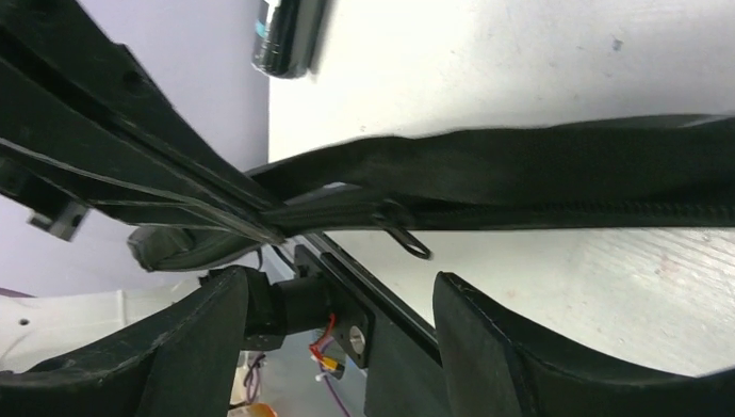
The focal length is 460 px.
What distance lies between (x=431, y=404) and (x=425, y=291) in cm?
9.8

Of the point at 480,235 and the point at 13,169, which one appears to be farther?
the point at 480,235

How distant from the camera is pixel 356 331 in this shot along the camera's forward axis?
19.03 inches

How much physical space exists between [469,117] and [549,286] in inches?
4.91

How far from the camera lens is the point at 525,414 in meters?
0.076

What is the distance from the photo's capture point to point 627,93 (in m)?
0.227

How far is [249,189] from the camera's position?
0.182m

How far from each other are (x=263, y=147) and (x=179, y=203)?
1.976 feet

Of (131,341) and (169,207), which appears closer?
(131,341)

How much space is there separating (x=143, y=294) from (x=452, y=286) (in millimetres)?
388

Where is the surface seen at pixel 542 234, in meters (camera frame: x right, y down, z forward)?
(0.104, 0.015, 0.278)

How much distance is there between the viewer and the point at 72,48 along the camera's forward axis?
139 mm

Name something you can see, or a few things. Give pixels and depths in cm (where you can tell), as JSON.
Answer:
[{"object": "wall", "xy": [209, 64], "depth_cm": 66.2}, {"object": "bag", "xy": [592, 171]}]

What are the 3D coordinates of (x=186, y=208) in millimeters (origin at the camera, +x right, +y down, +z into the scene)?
(-72, 0, 182)

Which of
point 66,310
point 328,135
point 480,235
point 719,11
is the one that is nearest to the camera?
point 719,11

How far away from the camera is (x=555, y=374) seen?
67 millimetres

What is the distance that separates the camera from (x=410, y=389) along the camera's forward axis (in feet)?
1.365

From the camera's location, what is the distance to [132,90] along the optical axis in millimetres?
157
